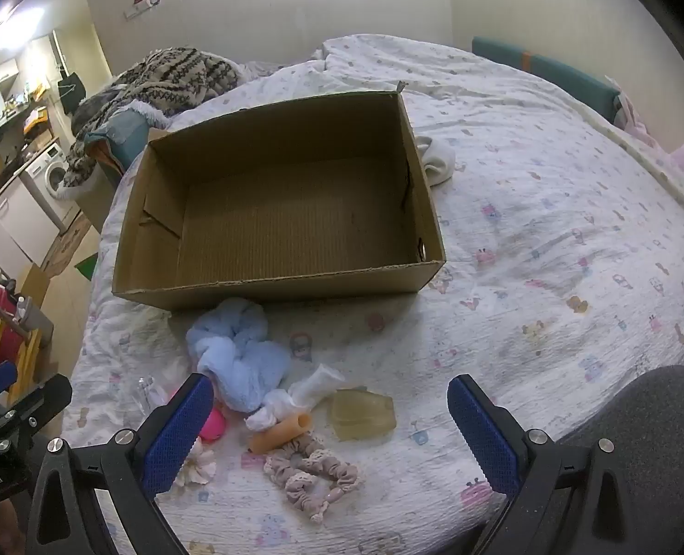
In the real scene, the yellowish jelly block at pixel (364, 415) and the empty cardboard box at pixel (279, 282) are separated by 4.5 in, point to point.
The actual distance between the fluffy blue cloth at pixel (238, 355) and the orange foam tube at pixel (281, 434) is close to 2.7 in.
The direct distance between the bedsheet at pixel (542, 208) and point (499, 378) works out to 10.2 in.
